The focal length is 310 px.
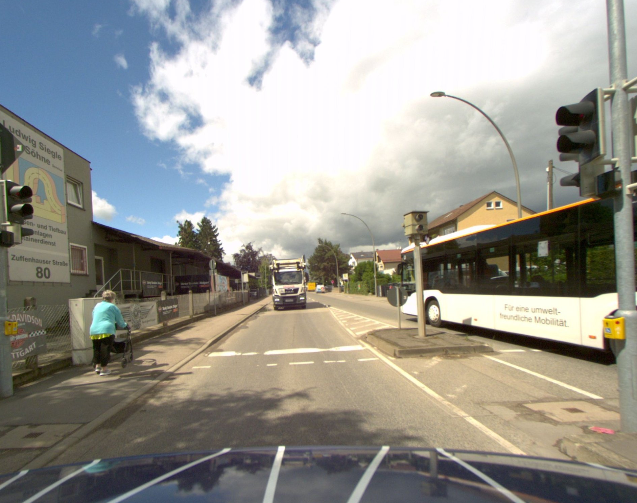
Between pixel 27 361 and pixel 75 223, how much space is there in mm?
11363

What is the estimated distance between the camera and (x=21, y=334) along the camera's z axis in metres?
4.49

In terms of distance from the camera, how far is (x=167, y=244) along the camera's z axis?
18839 mm

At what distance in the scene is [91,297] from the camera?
530 inches

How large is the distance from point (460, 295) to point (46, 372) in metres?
10.0

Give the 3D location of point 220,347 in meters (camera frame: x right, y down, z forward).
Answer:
(-2.97, 2.87, 8.67)

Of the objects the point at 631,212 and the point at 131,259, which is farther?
the point at 131,259

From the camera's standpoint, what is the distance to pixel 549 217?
6632 millimetres

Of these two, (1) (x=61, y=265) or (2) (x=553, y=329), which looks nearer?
(2) (x=553, y=329)

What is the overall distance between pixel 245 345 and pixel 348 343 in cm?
307

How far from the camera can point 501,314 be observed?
25.1 ft

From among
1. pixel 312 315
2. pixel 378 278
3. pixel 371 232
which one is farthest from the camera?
pixel 378 278

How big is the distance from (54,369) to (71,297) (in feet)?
31.0

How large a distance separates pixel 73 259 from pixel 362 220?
29192 mm

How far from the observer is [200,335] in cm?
1047

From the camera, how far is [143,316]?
8795 mm

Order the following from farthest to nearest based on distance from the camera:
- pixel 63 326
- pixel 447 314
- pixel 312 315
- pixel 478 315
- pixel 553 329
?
pixel 312 315
pixel 447 314
pixel 478 315
pixel 553 329
pixel 63 326

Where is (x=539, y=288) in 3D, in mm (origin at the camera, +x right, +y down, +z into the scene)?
(4351, 799, 6705)

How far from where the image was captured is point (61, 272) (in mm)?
12044

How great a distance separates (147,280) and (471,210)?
130ft

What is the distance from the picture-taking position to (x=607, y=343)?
3014 millimetres

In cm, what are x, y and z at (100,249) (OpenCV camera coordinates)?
(-1210, -15, 1581)

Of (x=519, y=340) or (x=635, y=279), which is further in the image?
(x=519, y=340)
